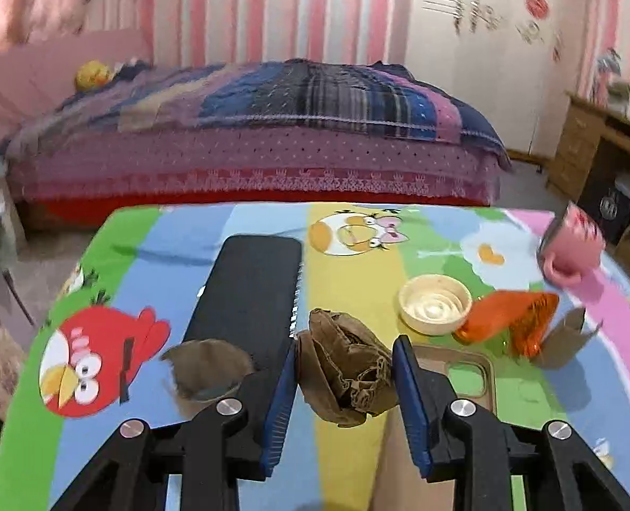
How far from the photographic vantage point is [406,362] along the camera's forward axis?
95mm

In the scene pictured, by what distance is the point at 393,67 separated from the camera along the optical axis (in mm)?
2082

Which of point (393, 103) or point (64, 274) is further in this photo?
point (64, 274)

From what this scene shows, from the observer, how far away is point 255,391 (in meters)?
0.084

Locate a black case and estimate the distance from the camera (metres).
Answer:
[252,289], 0.270 metres

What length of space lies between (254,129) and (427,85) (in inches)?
35.20

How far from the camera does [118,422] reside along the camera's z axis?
0.179 m

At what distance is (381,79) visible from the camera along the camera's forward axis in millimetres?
1276

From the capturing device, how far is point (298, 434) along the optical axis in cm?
18.6

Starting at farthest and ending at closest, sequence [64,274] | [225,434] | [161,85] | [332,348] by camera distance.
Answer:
[161,85], [64,274], [332,348], [225,434]

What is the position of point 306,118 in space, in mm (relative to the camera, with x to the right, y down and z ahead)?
(-31, -413, 936)

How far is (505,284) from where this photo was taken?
30.1 centimetres

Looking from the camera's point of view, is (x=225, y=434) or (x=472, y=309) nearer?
(x=225, y=434)

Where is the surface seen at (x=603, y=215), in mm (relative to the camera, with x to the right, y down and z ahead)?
(1692, -258, 1381)

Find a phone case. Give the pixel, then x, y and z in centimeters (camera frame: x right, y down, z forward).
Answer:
[467, 379], at (11.2, 9.3, 21.4)

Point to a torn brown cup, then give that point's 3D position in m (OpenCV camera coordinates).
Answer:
(206, 368), at (-0.064, 0.065, 0.176)

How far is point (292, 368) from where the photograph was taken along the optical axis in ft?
0.346

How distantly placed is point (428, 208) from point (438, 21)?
219.5 centimetres

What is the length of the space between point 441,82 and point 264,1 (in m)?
1.629

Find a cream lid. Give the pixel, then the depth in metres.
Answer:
[433,303], 0.262 metres

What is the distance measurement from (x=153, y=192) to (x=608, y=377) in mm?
1251

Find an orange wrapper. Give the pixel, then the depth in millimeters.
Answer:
(510, 320), 217 millimeters

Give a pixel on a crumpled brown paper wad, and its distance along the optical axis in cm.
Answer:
(347,371), 11.0 cm
